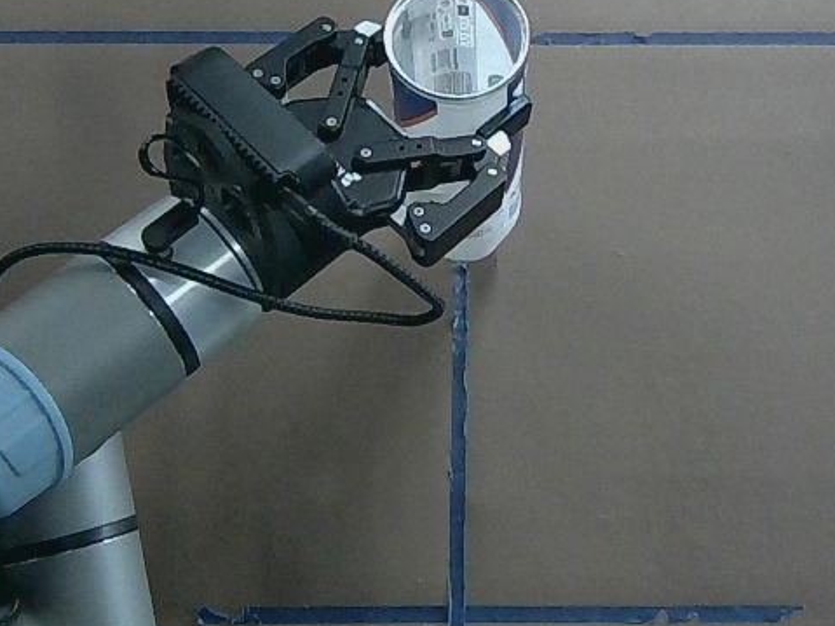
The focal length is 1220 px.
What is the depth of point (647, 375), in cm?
81.1
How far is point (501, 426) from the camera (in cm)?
79.5
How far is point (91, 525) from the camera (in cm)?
60.4
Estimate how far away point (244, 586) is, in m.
0.76
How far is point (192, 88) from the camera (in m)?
0.53
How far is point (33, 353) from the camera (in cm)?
51.5
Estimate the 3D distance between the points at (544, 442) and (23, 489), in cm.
36.5
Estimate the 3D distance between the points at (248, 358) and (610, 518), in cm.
26.0
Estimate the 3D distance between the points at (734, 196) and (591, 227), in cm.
10.4
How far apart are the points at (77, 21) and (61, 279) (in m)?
0.41
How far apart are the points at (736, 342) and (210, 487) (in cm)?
35.8
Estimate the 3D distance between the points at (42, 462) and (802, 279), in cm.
51.4
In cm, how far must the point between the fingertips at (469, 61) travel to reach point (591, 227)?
22.1
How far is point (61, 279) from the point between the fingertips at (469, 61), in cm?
24.5
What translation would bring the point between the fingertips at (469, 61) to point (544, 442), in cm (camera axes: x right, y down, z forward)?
4.7, 23.5, 12.9
